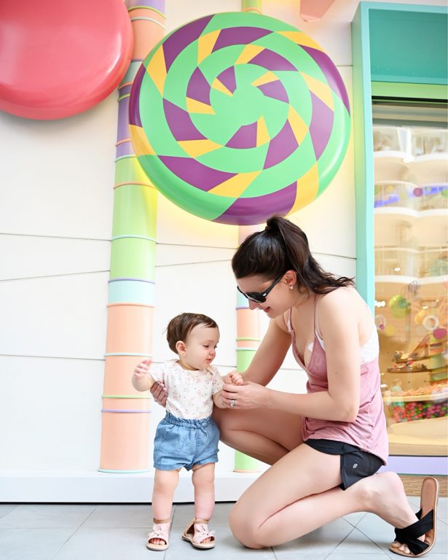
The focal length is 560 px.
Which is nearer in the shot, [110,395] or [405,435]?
[110,395]

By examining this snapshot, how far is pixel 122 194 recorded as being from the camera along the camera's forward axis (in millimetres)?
2176

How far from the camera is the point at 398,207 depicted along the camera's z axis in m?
2.62

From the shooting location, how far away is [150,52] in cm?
212

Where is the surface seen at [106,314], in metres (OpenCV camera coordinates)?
(-0.45, 0.13, 2.14)

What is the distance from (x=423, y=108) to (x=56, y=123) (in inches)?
67.0

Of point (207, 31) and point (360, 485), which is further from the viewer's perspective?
point (207, 31)

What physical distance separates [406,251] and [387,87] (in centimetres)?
78

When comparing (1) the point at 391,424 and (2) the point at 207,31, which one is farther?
(1) the point at 391,424

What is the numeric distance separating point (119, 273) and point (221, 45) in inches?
36.2

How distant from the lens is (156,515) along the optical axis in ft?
4.91

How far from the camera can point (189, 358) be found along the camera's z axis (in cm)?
162

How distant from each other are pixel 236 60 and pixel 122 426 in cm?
138

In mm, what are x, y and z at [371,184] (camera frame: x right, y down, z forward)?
(605, -389, 2297)

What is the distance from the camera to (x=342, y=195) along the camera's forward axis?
2377 millimetres

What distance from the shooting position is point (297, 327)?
161 centimetres

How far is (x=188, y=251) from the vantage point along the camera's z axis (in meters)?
2.22

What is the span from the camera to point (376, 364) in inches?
60.4

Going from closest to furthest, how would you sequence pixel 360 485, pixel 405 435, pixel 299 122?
pixel 360 485 → pixel 299 122 → pixel 405 435

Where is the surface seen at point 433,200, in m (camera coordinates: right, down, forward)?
(0.99, -0.38, 2.66)

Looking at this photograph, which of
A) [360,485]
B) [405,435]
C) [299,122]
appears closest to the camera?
[360,485]

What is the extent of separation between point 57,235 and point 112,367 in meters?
0.56

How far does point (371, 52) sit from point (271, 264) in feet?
5.43
